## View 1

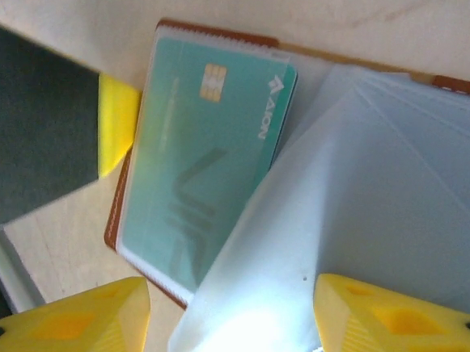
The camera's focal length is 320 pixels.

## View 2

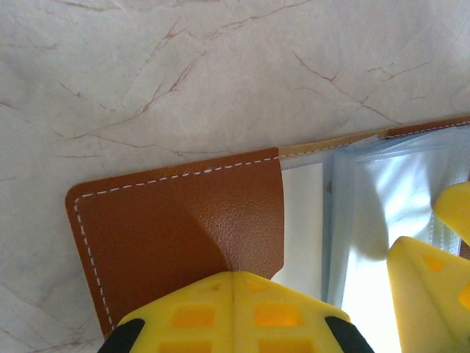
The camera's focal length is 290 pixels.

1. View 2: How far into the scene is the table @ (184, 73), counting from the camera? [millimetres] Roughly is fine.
Approx. 73 millimetres.
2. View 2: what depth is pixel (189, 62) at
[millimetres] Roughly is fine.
Approx. 72 millimetres.
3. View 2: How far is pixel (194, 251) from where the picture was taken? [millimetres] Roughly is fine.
Approx. 85 millimetres.
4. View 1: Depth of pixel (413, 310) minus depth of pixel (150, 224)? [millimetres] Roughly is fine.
Approx. -54 millimetres.
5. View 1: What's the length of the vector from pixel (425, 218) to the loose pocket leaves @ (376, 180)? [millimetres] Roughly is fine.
Approx. 15 millimetres.
